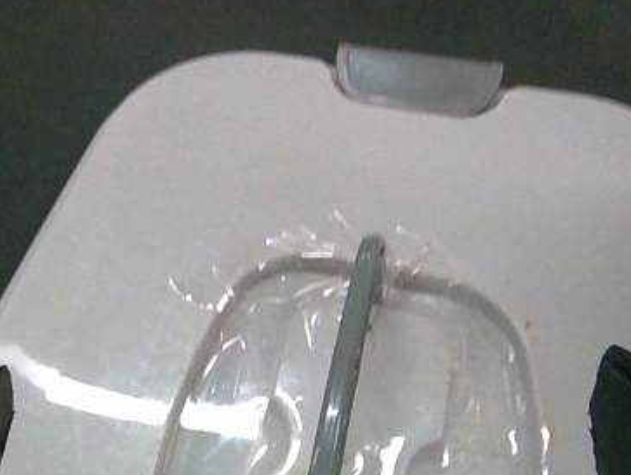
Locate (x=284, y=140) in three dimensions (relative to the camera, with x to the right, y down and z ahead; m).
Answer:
(-0.011, -0.032, 0.229)

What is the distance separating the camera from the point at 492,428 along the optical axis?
0.632ft

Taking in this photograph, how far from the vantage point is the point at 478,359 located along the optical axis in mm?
201

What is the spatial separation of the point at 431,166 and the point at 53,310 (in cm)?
12.0

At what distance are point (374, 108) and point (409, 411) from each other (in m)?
0.10

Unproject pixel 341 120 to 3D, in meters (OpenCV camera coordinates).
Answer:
(0.008, -0.038, 0.233)

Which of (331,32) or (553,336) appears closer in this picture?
(553,336)

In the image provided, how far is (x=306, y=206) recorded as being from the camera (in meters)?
0.21

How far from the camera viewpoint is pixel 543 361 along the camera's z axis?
19.9 cm

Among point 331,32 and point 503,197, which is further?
point 331,32

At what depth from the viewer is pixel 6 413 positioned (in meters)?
0.10

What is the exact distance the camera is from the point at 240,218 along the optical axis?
21.0 cm

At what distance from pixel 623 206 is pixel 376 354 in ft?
0.28

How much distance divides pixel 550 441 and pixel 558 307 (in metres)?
0.04

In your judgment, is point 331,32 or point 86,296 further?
point 331,32

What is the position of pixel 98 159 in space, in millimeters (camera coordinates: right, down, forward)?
(-74, -26, 230)

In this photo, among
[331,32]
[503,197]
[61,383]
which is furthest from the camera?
[331,32]

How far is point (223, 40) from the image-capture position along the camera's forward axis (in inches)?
12.78

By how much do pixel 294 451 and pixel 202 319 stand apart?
0.155ft

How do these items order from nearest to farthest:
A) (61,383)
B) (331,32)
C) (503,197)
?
1. (61,383)
2. (503,197)
3. (331,32)

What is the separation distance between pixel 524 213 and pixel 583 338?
1.50 inches

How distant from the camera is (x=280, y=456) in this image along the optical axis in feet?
0.59

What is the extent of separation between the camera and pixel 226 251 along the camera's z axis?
21.1 centimetres
